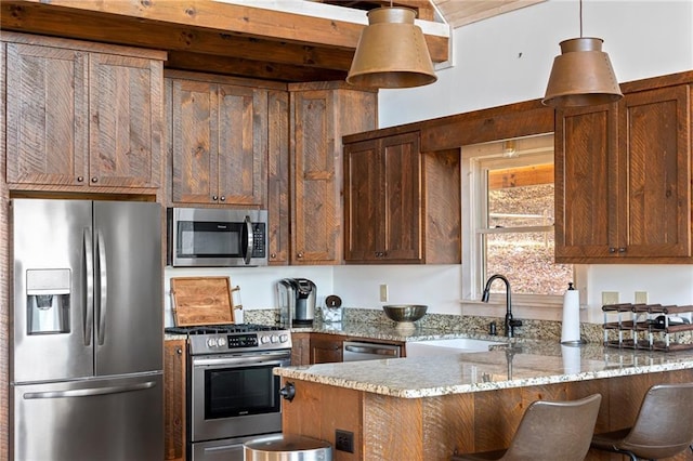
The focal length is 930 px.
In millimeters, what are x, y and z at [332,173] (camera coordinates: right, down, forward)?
(-92, -387, 6352)

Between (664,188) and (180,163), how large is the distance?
3.05 m

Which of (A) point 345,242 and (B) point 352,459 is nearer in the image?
(B) point 352,459

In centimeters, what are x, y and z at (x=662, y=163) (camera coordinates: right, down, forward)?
(144, -30, 426)

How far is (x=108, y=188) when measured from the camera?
5.42 m

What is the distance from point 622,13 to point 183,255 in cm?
300

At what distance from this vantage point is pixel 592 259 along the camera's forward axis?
458cm

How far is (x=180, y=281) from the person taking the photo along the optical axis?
624cm

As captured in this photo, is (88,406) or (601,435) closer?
(601,435)

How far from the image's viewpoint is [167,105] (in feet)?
19.5

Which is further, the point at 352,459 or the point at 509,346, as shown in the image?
the point at 509,346

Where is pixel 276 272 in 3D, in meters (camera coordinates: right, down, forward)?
(-0.50, 0.30, 6.72)

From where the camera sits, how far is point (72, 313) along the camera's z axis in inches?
198

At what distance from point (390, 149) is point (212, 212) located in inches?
47.8

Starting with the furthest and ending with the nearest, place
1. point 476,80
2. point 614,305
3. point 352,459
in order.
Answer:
point 476,80 → point 614,305 → point 352,459

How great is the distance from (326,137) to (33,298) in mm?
2291

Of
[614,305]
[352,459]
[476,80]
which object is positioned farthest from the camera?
[476,80]

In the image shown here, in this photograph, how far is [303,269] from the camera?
687 cm

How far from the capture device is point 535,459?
121 inches

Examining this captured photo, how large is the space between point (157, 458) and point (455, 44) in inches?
121

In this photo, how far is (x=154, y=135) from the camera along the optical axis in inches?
219

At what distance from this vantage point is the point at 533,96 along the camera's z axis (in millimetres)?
5289

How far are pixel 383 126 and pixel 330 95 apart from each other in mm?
427
